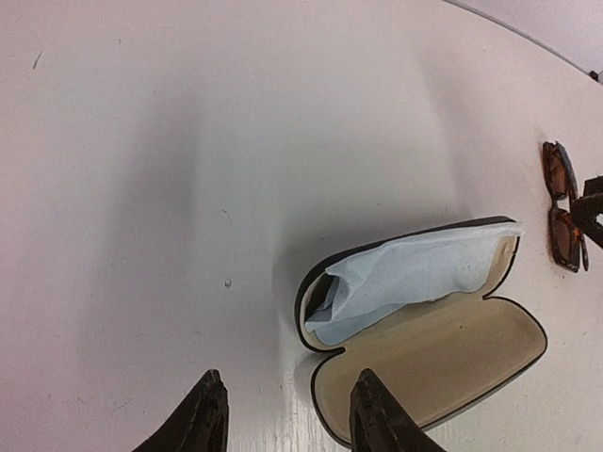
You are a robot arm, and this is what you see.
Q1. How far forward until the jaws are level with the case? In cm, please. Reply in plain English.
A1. I'd say 5.5 cm.

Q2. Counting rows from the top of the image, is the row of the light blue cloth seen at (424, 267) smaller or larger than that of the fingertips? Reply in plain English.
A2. The row number is smaller for the light blue cloth seen at (424, 267).

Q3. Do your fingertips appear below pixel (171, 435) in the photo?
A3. No.

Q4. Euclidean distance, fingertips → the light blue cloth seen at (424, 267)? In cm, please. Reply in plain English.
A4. The fingertips are 10.9 cm from the light blue cloth.

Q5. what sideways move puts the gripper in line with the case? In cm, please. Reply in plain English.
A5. It comes to 9.0 cm to the right.

